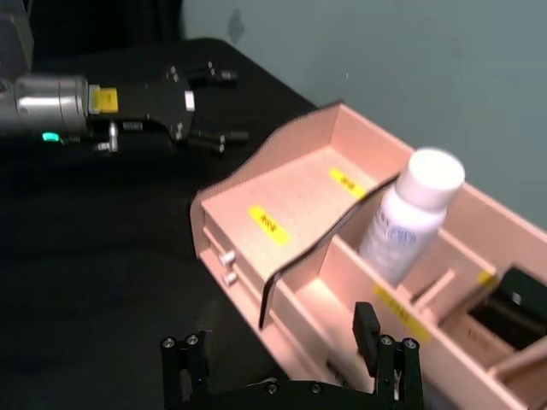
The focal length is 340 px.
how wide is the bottle @ <411, 213>, more than 3 cm? (yes/no)
Yes

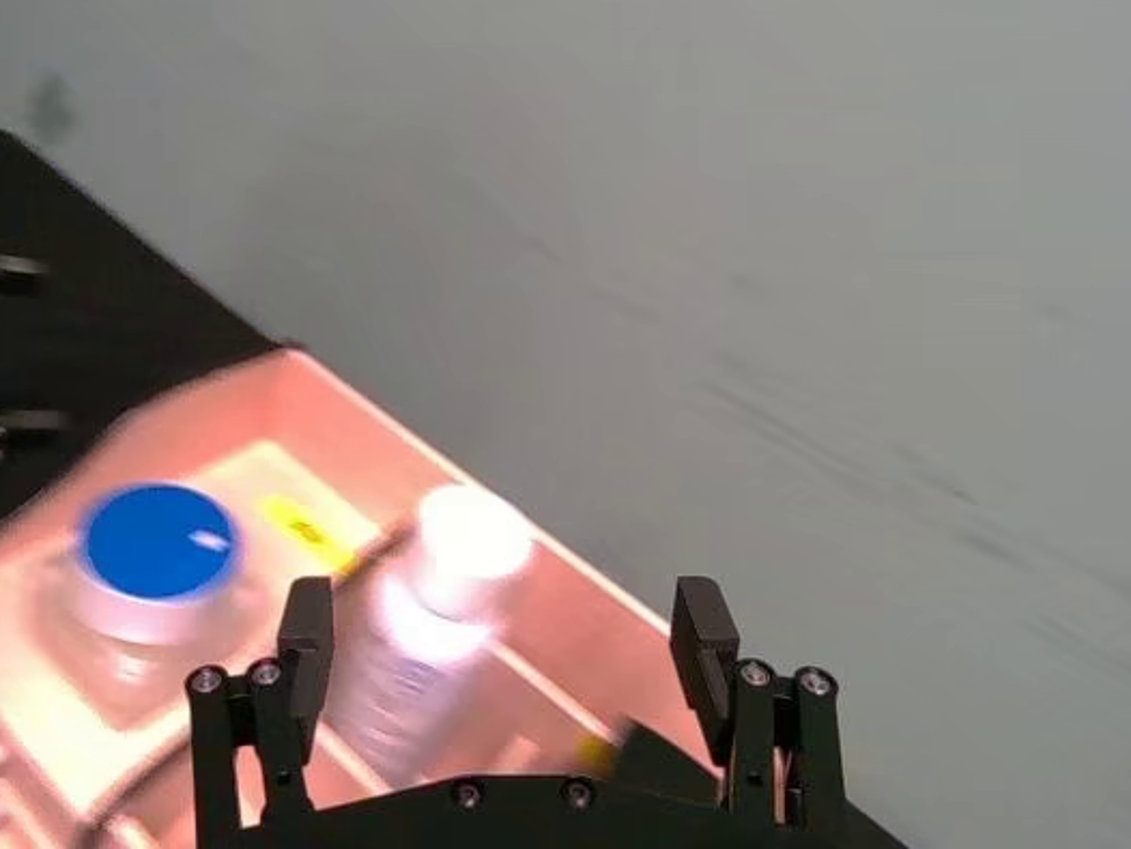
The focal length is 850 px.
how wide is the blue lid @ <158, 542>, more than 2 cm? (yes/no)
Yes

